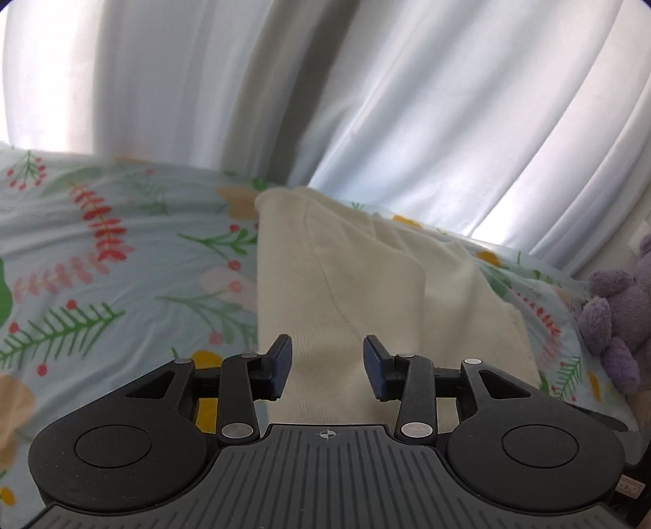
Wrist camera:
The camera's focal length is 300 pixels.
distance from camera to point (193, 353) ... 203 mm
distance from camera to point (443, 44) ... 285 mm
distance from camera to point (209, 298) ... 241 mm
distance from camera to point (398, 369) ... 104 mm
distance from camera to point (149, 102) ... 284 mm
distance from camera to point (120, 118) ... 282 mm
